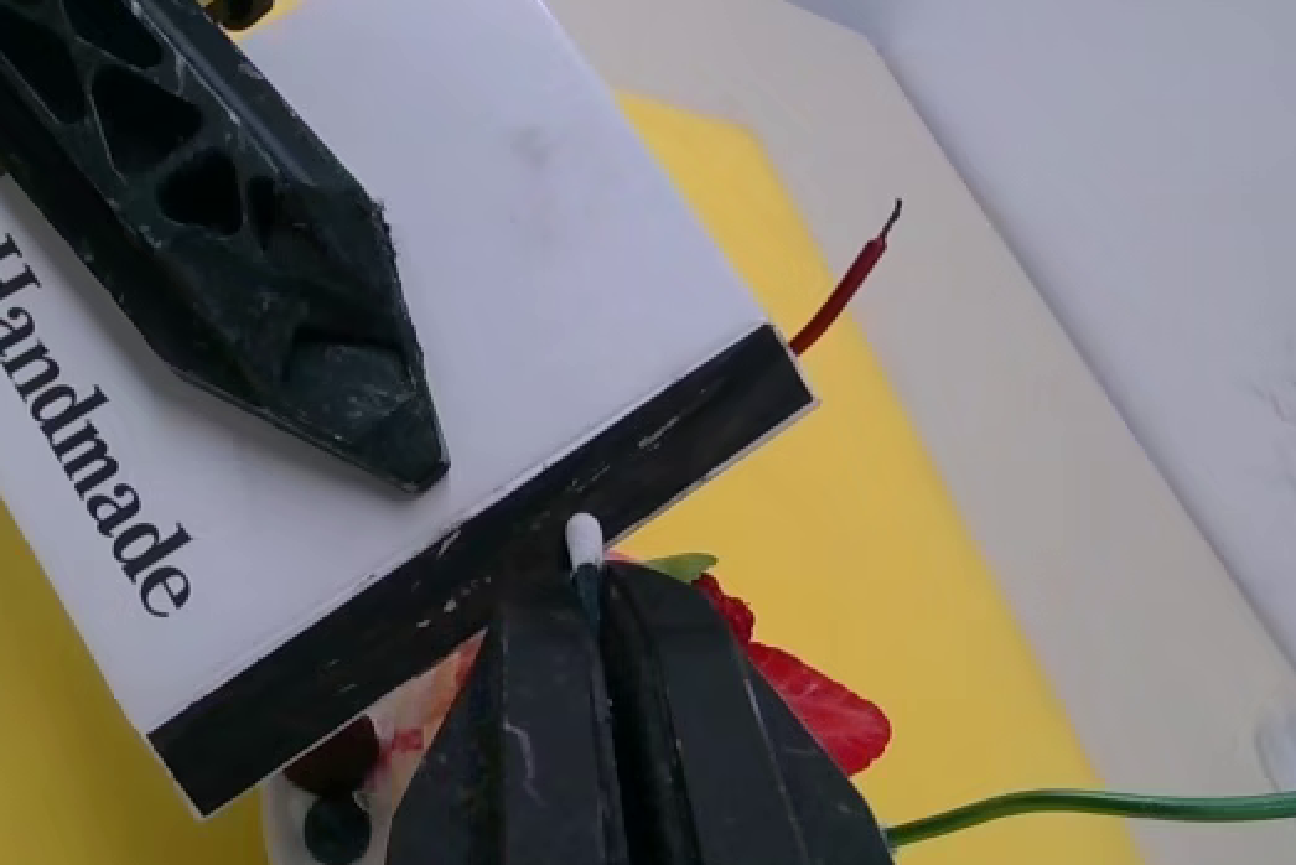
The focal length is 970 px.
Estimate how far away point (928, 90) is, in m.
0.778
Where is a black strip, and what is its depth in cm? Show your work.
Pixel: (288, 700)
Edge pixels: (174, 777), (793, 364)
Size in pixels = sqrt((793 - 174)^2 + (777 - 364)^2) = 744 px
Physical size: about 8.6 cm
Distance from the camera = focal length * physical size / size in pixels = 970 * 8.6 / 744 = 11.2 cm
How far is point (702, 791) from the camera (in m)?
0.064
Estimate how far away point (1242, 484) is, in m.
0.581
